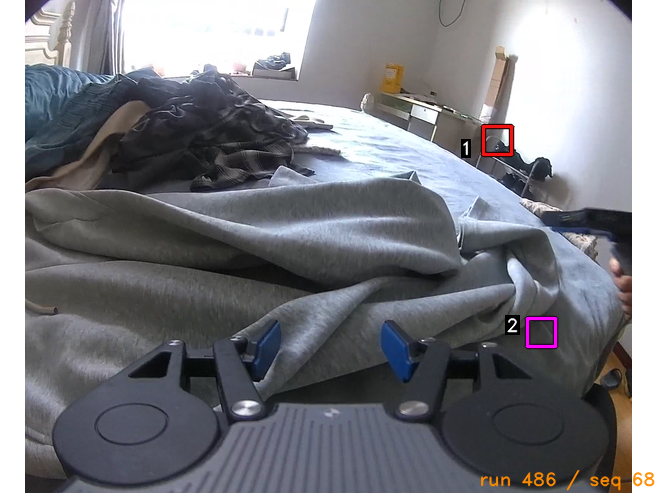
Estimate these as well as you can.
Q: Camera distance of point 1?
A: 1630 mm
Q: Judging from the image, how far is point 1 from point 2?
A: 1881 mm
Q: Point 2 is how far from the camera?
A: 245 mm
